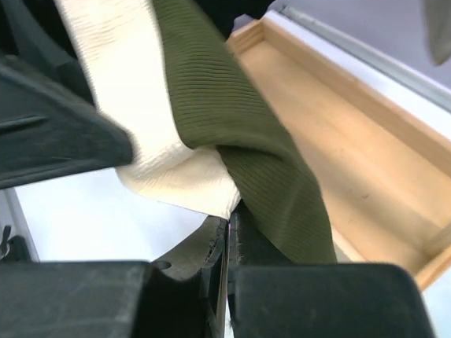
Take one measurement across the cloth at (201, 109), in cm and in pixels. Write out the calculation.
Real size: about 5.6 cm
Opposite edges: (136, 156), (247, 78)
Size in the image = sqrt((247 - 136)^2 + (156 - 78)^2) = 136 px
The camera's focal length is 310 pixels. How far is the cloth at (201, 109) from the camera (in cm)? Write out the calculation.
Distance = focal length * real size / size in the image = 310 * 5.6 / 136 = 12.8 cm
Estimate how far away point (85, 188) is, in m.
0.559
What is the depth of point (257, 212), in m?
0.122
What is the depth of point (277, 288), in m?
0.032
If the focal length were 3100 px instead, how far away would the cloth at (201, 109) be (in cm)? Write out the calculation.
Distance = focal length * real size / size in the image = 3100 * 5.6 / 136 = 127.6 cm
